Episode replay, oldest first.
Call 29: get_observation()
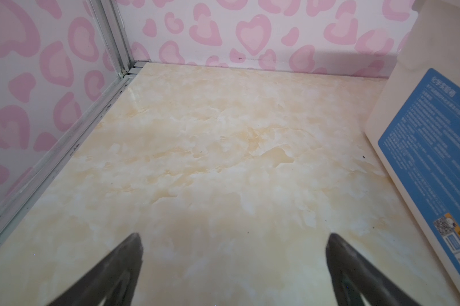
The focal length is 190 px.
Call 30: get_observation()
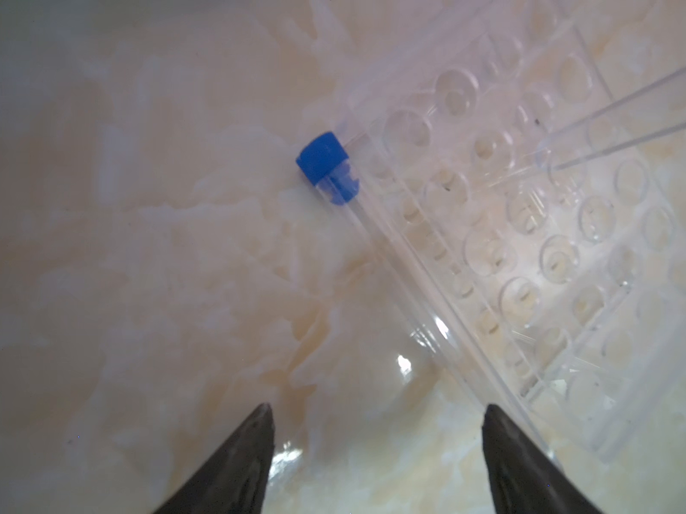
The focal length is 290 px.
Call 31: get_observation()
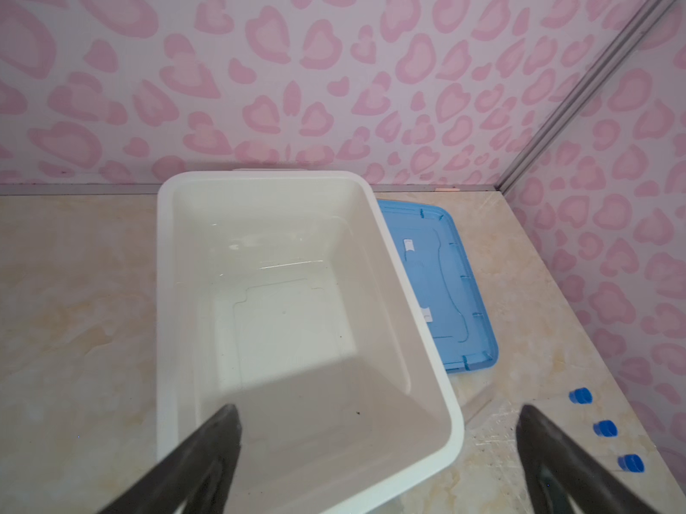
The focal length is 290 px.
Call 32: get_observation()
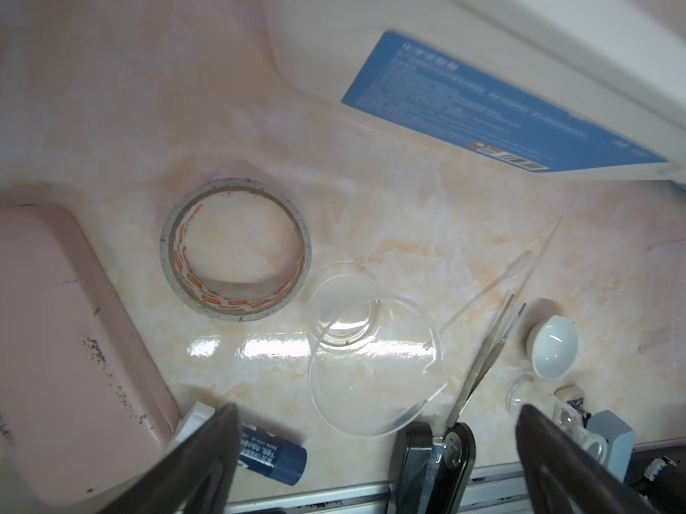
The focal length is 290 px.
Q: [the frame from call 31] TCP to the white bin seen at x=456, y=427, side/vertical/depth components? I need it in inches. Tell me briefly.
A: Go 3.0 in right, 6.4 in down and 4.2 in forward.
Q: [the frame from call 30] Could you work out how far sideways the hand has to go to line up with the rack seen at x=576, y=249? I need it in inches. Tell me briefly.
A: Probably 3.6 in right.
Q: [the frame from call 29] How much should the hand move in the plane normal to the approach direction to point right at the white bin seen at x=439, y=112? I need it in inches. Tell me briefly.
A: Shift it 7.4 in right and 1.1 in up.
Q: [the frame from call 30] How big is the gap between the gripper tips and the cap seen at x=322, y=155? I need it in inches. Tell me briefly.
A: 3.3 in, roughly.
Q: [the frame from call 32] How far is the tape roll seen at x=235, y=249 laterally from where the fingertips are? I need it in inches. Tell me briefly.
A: 3.9 in left, approximately.
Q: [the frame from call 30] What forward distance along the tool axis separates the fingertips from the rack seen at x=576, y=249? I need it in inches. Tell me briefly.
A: About 2.2 in.
